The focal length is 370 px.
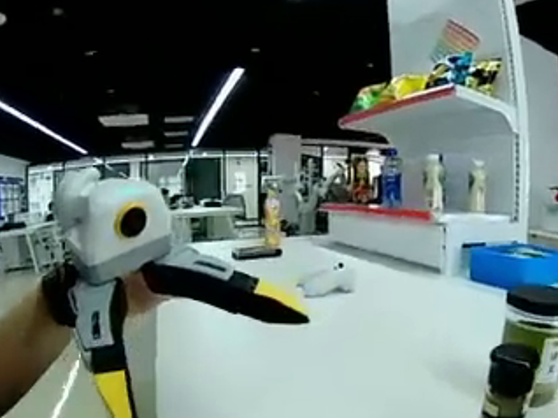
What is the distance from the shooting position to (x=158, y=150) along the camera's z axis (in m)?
6.334

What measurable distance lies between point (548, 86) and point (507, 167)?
8.674 ft

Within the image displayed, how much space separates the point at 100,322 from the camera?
0.222 metres

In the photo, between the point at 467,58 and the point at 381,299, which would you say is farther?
the point at 467,58

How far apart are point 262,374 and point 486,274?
2.212 ft

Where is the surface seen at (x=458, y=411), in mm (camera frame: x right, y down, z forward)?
(185, 202, 305)

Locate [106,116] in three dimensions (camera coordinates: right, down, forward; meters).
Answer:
(-3.133, -1.786, 6.131)

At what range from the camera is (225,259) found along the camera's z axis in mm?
1281

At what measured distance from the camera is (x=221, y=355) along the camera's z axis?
0.485 m

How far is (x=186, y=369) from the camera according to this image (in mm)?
439

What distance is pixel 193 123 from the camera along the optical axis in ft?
21.035

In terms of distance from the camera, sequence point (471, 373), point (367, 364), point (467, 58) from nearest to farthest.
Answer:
point (471, 373)
point (367, 364)
point (467, 58)

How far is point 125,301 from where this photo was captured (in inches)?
10.49

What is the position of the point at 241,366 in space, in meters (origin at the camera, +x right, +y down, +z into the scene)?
(-0.052, 0.202, 0.449)

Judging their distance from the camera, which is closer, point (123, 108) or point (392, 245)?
point (392, 245)

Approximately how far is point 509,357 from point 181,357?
1.383 feet

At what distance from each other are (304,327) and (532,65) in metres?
3.408

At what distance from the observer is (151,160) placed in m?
6.319

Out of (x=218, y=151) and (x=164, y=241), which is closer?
(x=164, y=241)

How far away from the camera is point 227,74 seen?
4800 millimetres

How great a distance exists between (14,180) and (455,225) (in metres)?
7.395

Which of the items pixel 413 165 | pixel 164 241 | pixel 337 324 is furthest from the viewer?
pixel 413 165

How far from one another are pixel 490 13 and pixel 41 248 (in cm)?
660.2
